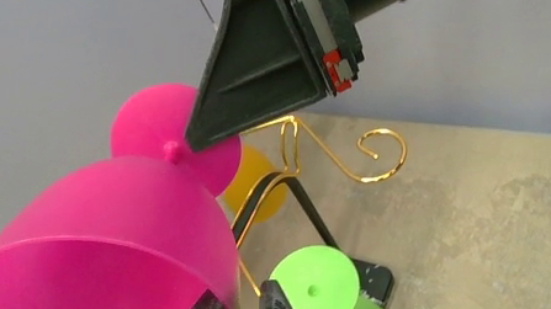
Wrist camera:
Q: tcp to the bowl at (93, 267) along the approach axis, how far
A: 2.9 cm
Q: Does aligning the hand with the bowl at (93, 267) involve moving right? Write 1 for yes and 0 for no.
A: 0
